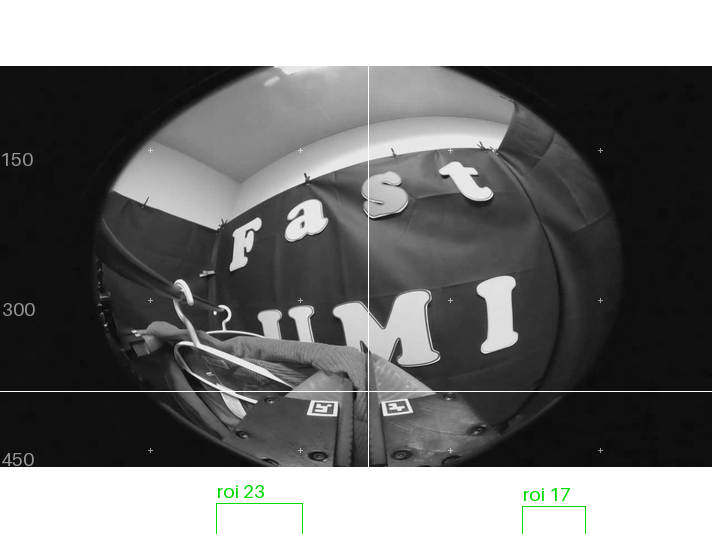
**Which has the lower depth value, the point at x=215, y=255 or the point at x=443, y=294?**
the point at x=443, y=294

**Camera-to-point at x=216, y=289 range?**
859 mm

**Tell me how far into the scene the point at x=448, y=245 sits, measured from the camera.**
549 mm

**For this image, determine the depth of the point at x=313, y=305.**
658 mm

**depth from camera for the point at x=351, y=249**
657 mm

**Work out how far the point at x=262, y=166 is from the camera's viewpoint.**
1717 mm

